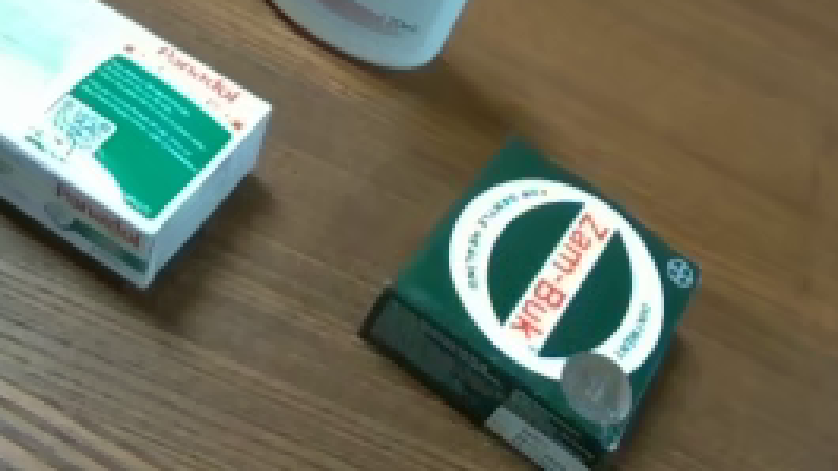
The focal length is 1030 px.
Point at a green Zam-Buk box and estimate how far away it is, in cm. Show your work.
Pixel: (529, 311)
Edge pixels: (438, 231), (647, 390)
Span in pixels = √((647 - 438)² + (390 - 231)²) = 263 px
Physical span ≈ 6.1 cm
Depth = focal length × physical span / span in pixels = 1030 × 6.1 / 263 = 23.9 cm
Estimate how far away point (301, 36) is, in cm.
30.6
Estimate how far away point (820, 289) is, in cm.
31.4
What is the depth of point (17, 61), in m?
0.230
